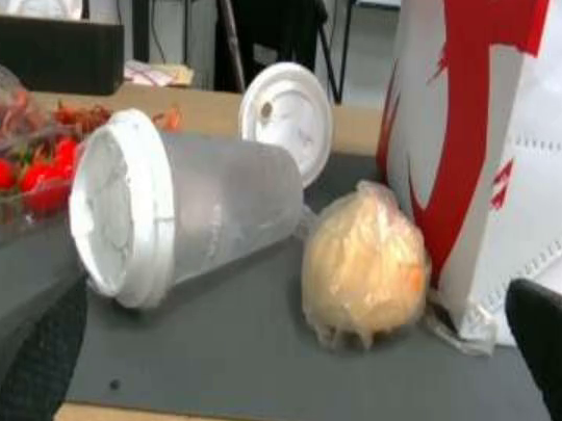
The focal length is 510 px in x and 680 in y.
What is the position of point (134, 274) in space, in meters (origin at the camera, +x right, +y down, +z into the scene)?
(-0.081, 0.027, 0.274)

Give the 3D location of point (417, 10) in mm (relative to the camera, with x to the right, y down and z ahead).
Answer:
(105, -115, 407)

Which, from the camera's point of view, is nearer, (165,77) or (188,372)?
(188,372)

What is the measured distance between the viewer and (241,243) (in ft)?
1.107

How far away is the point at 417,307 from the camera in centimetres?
30.0

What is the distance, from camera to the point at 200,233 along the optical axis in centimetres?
29.7

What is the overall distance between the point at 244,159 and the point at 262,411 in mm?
140

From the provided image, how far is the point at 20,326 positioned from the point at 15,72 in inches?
29.05

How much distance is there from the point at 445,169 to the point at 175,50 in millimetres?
1628

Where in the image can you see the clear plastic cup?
(183,205)

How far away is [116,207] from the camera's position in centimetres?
28.2

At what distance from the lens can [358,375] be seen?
0.914 feet

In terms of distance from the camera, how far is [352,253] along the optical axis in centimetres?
29.2

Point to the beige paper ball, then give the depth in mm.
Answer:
[364, 267], 287 mm

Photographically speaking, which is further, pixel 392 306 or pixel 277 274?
pixel 277 274

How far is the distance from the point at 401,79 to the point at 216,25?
2.438m

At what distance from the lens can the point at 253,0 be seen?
104.44 inches

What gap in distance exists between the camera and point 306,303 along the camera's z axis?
30.7 cm

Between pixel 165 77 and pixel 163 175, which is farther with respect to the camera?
pixel 165 77
